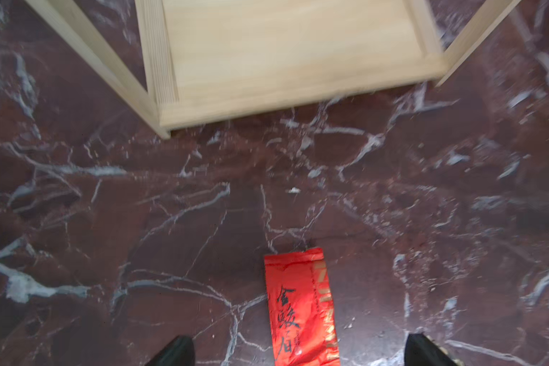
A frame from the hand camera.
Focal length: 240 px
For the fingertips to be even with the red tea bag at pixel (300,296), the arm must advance 0.092 metres.
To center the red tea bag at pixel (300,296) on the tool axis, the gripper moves 0.002 metres to the right and 0.070 metres down.
